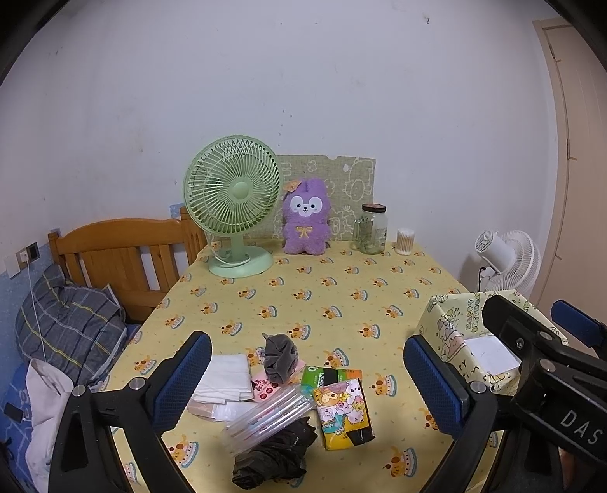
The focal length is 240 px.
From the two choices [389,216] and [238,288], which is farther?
[389,216]

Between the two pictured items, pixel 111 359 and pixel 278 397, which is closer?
pixel 278 397

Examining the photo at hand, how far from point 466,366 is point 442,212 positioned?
710mm

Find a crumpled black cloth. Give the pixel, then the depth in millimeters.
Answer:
(273, 457), 143 millimeters

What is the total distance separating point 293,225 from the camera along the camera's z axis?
2.173 feet

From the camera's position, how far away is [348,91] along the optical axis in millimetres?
617

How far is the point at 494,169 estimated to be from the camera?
68.8 cm

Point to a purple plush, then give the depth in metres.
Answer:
(306, 218), 0.652 metres

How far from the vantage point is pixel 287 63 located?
1.897 ft

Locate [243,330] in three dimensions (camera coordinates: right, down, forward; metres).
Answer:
(-0.100, 0.138, 0.370)

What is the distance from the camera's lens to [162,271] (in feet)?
2.529

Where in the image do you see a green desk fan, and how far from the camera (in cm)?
(234, 204), 45.3 cm

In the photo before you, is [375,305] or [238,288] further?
[238,288]

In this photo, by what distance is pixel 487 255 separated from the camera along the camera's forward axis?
2.081 ft

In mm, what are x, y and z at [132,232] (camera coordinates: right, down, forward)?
(-622, -66, 713)

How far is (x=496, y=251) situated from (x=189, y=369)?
0.872 m

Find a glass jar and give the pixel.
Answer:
(372, 229)

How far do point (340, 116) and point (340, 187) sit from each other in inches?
8.91

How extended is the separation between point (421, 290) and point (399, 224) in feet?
1.125

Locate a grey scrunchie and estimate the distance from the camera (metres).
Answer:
(279, 357), 0.249 metres

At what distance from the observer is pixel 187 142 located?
65.2cm

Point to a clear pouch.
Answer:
(265,420)

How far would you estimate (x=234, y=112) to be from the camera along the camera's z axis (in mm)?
631
